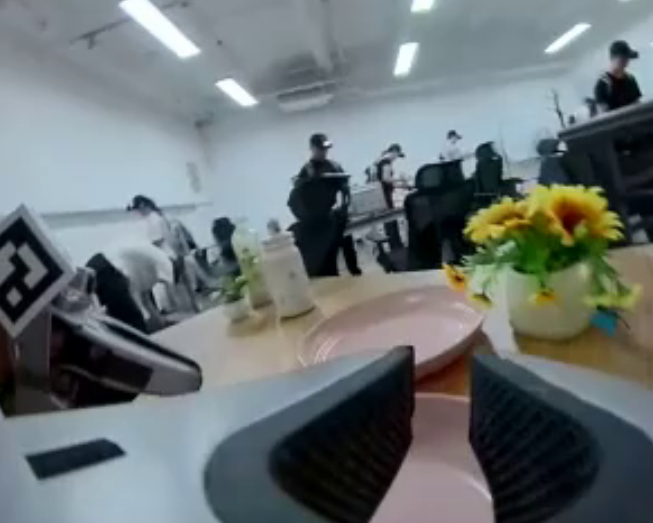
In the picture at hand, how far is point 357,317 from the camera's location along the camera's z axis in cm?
55.4

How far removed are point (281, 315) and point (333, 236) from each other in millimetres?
651

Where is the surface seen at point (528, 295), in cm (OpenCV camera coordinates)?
(20.8, 4.4, 31.8)

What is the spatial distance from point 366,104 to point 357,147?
760 mm

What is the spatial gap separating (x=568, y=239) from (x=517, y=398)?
0.918 ft

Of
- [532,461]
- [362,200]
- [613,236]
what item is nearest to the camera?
[532,461]

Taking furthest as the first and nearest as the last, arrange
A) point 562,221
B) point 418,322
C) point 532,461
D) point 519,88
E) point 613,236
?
1. point 519,88
2. point 418,322
3. point 562,221
4. point 613,236
5. point 532,461

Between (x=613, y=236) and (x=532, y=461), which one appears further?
(x=613, y=236)

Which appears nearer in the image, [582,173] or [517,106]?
[582,173]

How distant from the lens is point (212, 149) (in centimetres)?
613.8

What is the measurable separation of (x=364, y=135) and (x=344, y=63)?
130.1cm

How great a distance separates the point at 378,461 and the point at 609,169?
40.97 inches

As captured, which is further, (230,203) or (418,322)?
(230,203)

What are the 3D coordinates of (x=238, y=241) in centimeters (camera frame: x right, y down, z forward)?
(-21.3, -4.5, 86.4)

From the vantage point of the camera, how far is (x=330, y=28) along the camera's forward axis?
402.7cm

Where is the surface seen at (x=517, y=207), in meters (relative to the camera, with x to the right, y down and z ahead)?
(0.216, -0.056, 0.343)

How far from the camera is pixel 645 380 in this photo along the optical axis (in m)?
0.201

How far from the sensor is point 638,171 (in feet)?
2.953

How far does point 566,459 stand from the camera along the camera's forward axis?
2.40 inches

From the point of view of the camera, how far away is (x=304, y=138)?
568.3cm

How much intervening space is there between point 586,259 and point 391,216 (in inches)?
97.44

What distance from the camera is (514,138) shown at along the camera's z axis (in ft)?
15.495

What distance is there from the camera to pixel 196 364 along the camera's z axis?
0.963ft
